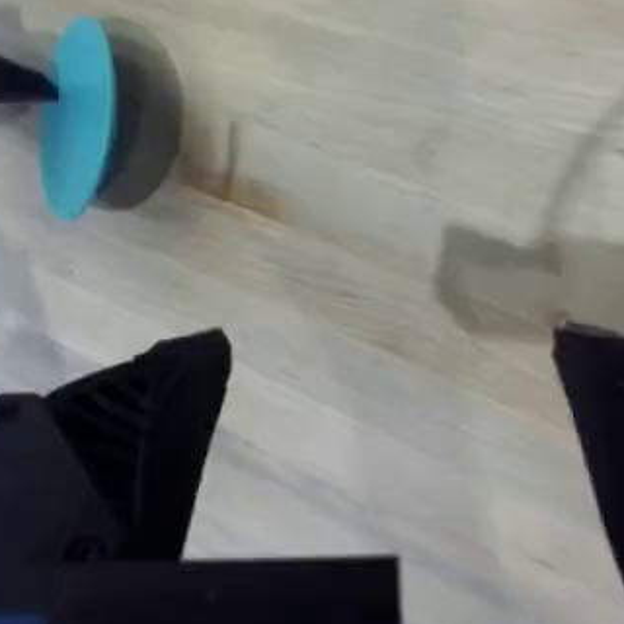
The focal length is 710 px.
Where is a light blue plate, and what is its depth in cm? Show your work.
Position in the image: (77, 117)
Edge pixels: (71, 218), (86, 17)
Apparent size = sqrt((86 - 71)^2 + (218 - 17)^2) = 202 px
Real size: about 11.2 cm
Depth = focal length * real size / apparent size = 710 * 11.2 / 202 = 39.4 cm
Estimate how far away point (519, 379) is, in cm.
35.9
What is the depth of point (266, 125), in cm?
39.0
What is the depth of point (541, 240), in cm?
34.2
